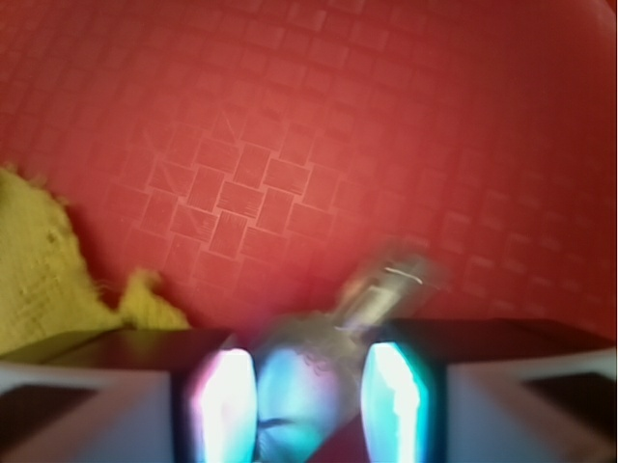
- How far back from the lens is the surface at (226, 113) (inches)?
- ~2.9 in
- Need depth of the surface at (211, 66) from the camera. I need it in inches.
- ~2.9 in
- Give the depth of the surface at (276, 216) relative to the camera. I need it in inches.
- ~2.8 in
